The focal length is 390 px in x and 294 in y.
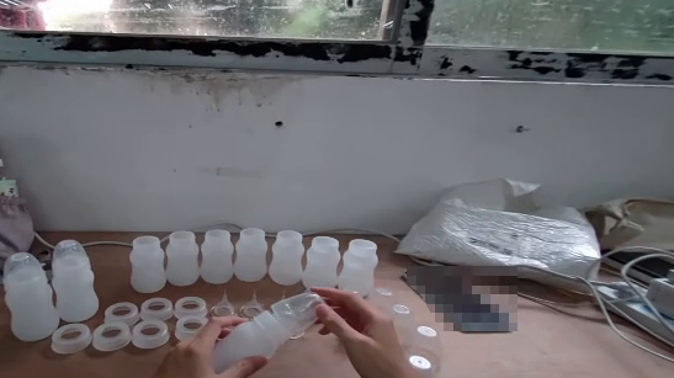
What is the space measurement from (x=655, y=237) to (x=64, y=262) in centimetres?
108.6

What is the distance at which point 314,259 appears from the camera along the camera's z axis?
23.22 inches

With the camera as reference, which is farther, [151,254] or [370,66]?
[370,66]

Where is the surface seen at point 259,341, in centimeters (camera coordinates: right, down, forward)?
(-7.6, 19.7, 37.8)

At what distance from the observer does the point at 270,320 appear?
0.390 metres

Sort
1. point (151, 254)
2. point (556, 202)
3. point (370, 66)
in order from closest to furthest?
1. point (151, 254)
2. point (370, 66)
3. point (556, 202)

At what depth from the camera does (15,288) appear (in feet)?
1.202

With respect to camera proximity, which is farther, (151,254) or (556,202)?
(556,202)

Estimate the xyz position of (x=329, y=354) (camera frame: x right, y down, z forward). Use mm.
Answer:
(-12, 251, 465)

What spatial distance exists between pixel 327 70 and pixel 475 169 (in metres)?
0.396

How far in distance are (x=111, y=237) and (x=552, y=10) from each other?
1.042 m

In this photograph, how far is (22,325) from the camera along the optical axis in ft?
1.250

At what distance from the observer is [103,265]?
22.25 inches

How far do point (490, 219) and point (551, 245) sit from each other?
9.9 centimetres

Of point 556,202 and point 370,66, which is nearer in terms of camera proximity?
point 370,66

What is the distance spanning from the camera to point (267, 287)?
61.4cm

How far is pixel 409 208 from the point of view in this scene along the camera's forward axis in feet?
2.810

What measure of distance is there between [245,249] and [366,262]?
0.575 feet

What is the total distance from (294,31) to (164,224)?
1.777 ft

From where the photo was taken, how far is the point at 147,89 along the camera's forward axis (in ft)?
2.035

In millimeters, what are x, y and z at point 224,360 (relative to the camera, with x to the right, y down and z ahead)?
(-104, 212, 354)

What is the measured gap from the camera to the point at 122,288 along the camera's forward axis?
1.741 feet

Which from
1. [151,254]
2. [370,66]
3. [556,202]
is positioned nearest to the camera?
[151,254]
